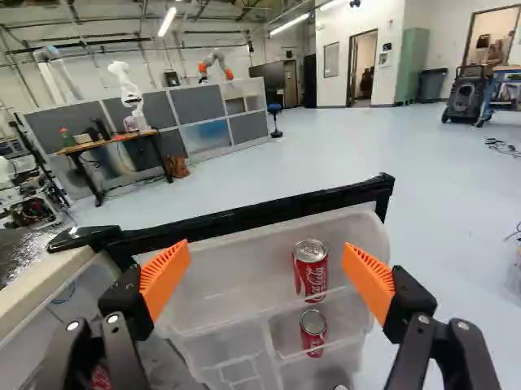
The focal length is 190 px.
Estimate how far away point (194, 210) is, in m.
2.041
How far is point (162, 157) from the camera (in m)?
2.945
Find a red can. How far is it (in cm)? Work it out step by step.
Position in the image: (310, 252)
Edges: (295, 270), (326, 270)
Size in pixels = 326 − 295 = 31 px
Real size ≈ 5.3 cm
Distance = focal length × real size ÷ size in pixels = 190 × 5.3 ÷ 31 = 32.5 cm
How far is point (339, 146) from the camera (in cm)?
329.0
